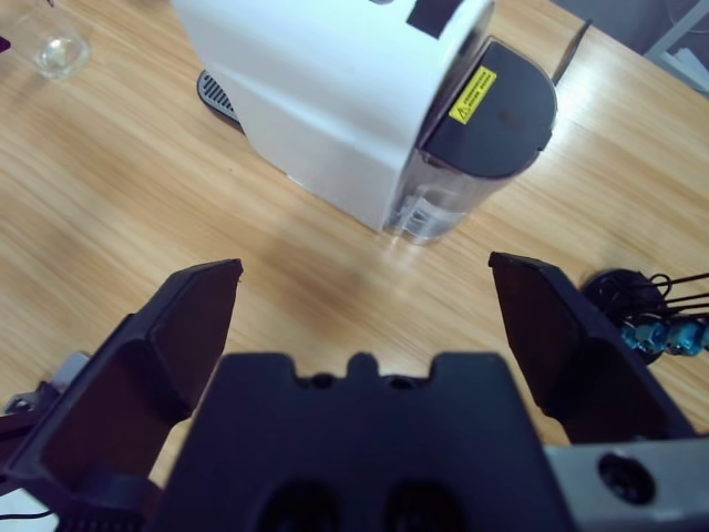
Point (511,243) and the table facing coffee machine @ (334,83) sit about 27.0 cm from each other.
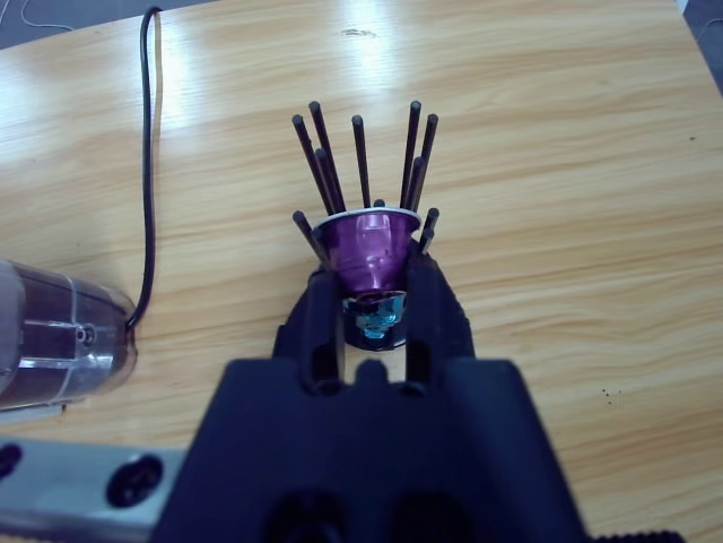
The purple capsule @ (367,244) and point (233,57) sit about 36.3 cm from each other.
